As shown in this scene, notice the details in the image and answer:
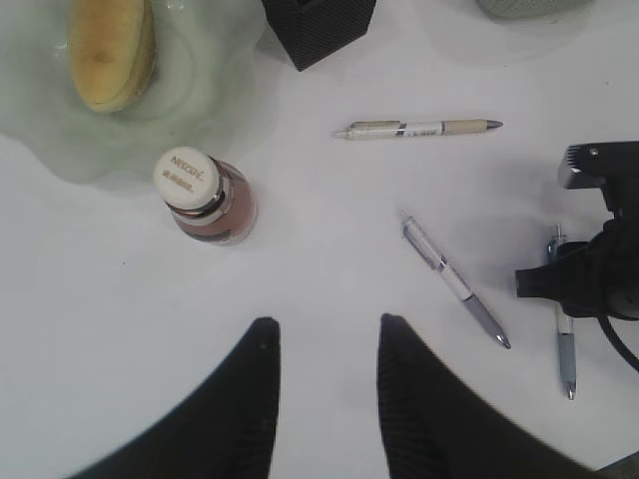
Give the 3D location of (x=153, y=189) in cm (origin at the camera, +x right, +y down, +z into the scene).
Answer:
(-14.0, -2.9, 41.5)

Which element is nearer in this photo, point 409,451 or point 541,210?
point 409,451

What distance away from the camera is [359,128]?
1.396 feet

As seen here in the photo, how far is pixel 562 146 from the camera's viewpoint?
0.442 meters

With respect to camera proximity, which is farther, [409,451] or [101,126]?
[101,126]

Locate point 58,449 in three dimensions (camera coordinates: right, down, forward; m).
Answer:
(-0.206, 0.179, 0.391)

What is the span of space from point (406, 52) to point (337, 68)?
0.064 metres

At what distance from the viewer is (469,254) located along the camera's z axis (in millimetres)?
427

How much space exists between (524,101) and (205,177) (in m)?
0.320

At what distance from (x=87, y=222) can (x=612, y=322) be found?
0.456 meters

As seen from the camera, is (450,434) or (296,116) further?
(296,116)

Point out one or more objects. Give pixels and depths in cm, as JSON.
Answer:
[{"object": "coffee bottle", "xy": [204, 194], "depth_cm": 25.6}]

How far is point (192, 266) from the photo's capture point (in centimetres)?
41.1

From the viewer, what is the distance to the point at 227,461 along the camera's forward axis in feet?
0.210

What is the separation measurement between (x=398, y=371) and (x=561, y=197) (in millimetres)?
399

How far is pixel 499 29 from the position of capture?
448 mm

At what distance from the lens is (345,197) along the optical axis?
1.395ft

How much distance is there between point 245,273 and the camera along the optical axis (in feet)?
1.356
